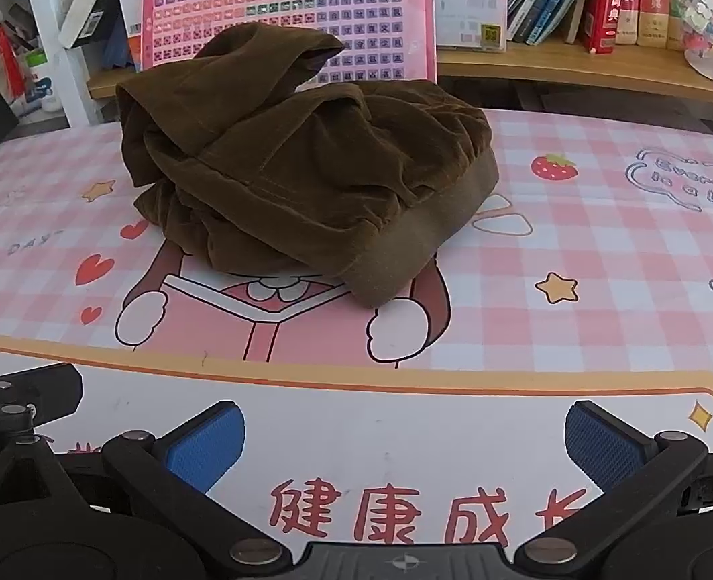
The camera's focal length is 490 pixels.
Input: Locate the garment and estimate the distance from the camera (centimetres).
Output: 312,182, 27.6cm
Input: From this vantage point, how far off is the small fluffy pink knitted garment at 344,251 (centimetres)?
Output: This image doesn't seem to have a small fluffy pink knitted garment in it.
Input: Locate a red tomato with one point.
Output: I don't see any red tomato in this image.
